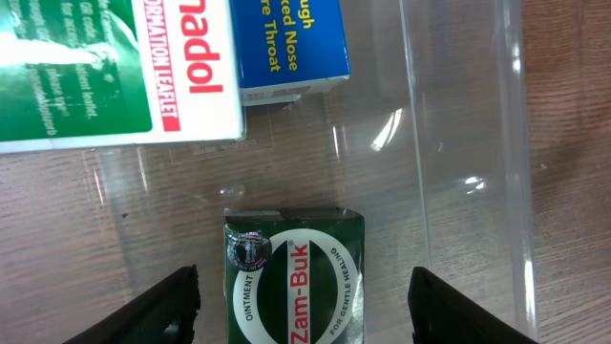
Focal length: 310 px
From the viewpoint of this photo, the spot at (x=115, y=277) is 14.4cm away.
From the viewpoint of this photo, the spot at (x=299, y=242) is 13.3cm away.
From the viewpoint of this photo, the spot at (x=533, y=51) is 19.0cm away.
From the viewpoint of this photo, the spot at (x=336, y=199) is 16.7cm away.
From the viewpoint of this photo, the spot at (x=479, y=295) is 19.6cm away.
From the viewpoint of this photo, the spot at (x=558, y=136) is 20.1cm away.
